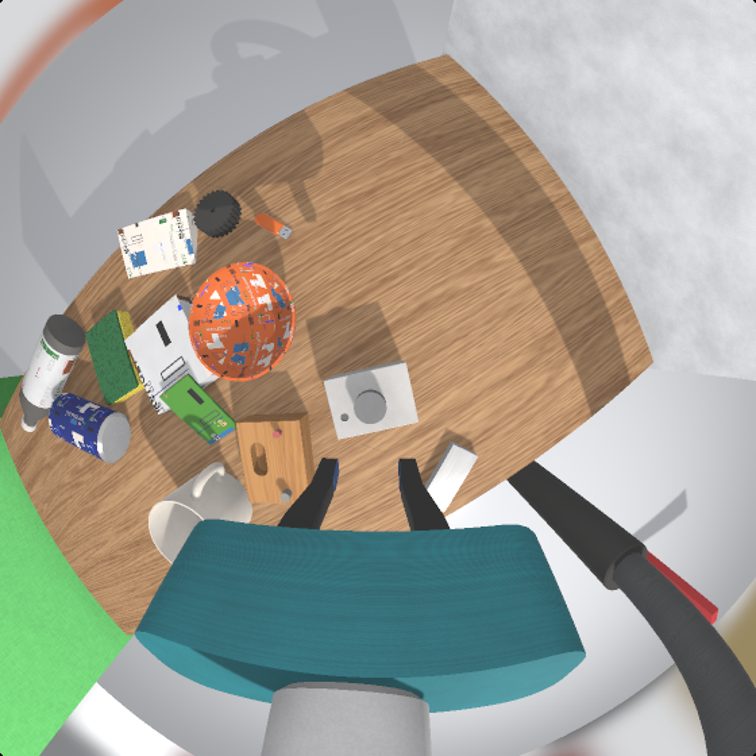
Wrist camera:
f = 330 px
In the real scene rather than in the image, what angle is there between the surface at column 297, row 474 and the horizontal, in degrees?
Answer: about 1°
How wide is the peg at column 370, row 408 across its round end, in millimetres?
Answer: about 28 millimetres
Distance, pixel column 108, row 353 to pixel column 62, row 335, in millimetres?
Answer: about 91 millimetres
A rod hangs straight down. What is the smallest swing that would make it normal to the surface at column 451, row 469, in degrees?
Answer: about 0°
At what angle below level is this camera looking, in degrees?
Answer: about 85°
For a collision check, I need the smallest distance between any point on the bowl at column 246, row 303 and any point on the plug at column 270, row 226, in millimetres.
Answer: about 55 millimetres
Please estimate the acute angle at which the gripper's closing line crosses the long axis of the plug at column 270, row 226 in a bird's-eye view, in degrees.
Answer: about 34°
